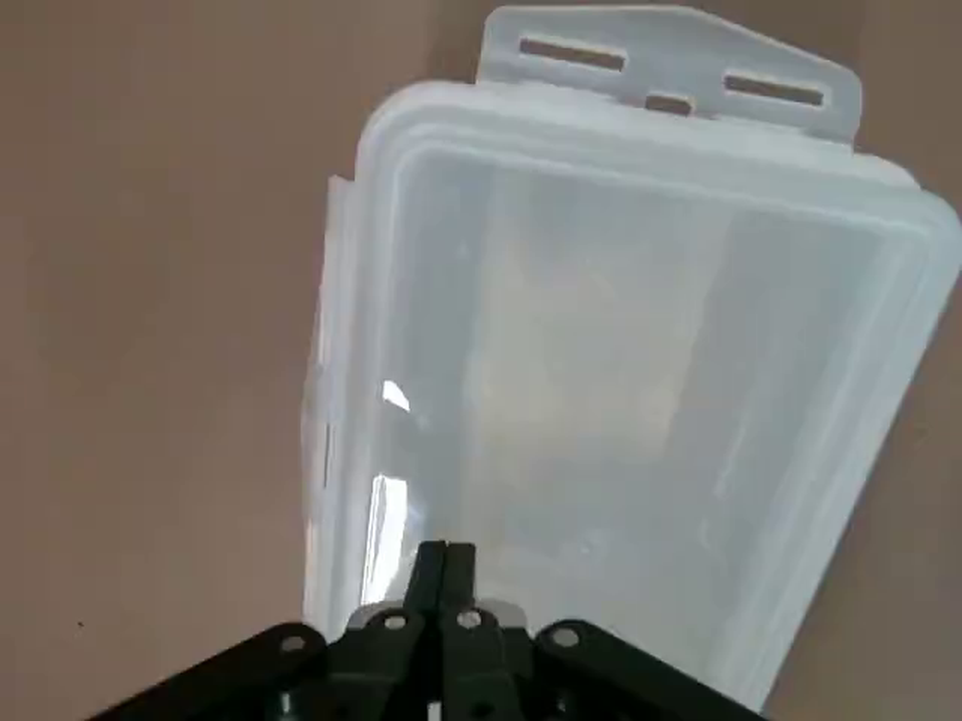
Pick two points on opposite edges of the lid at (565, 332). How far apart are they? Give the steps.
Physical size ≈ 18.0 cm
Endpoints: (320, 290), (905, 391)
Size in the image = √((905 - 320)² + (391 - 290)²) = 594 px
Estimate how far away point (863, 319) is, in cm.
18.7
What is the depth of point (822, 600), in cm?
33.0
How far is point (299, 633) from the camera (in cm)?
10.6
